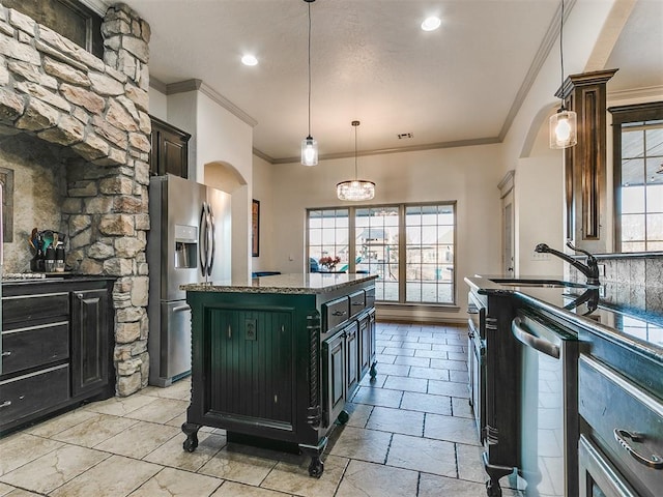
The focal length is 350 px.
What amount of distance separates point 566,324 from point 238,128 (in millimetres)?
4693

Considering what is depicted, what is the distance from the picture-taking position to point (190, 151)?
401 centimetres

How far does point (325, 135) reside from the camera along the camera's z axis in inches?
227

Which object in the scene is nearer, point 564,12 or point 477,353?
point 477,353

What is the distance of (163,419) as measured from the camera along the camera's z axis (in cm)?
249

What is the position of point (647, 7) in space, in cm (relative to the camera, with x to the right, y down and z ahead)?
(245, -186, 271)

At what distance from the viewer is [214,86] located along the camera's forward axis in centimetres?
415

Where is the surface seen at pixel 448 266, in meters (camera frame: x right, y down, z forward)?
(2.08, 0.32, 6.25)

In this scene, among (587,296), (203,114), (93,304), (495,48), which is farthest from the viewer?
(203,114)

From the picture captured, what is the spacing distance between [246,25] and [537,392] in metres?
3.44

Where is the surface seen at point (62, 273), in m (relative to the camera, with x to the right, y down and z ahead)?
(-2.18, 0.21, 2.83)

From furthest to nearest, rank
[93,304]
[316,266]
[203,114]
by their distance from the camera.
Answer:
[316,266], [203,114], [93,304]

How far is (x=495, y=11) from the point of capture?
9.51 ft

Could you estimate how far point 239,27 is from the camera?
3117 millimetres

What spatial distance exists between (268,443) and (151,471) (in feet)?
2.06

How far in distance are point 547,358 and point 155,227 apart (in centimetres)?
309

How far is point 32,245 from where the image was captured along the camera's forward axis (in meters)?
2.86

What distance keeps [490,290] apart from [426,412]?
1.40 metres

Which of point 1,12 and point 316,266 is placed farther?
point 316,266

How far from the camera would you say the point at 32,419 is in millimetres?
2373

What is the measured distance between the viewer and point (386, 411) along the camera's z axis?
2.64 metres

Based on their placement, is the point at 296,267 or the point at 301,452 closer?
the point at 301,452

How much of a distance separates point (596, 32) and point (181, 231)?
141 inches
